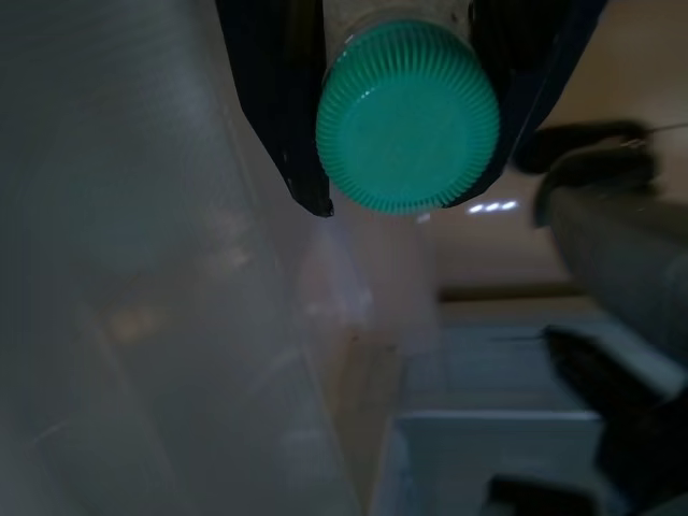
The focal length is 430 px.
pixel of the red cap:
Not in frame
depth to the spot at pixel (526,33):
6.8 cm
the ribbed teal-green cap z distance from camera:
6.7 cm
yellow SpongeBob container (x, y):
Not found
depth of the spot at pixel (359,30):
6.9 cm
